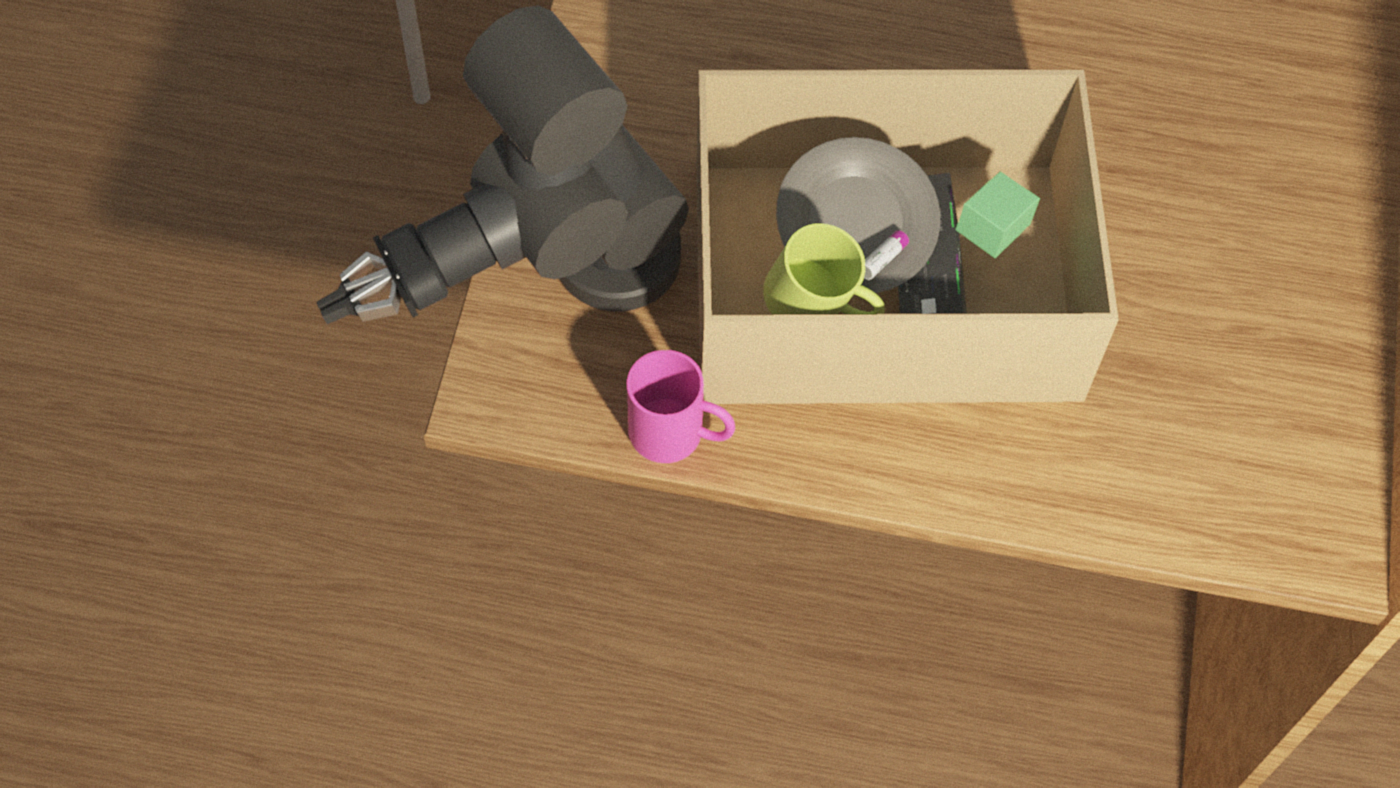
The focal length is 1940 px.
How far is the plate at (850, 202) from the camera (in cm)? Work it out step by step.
Real span ~ 16.7 cm
Edge pixels: (789, 171), (934, 245)
Apparent span = sqrt((934 - 789)**2 + (245 - 171)**2) = 163 px
Depth = focal length * real span / apparent span = 1940 * 16.7 / 163 = 198.8 cm
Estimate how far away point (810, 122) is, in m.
2.075
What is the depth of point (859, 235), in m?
1.993
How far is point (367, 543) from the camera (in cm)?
288.3
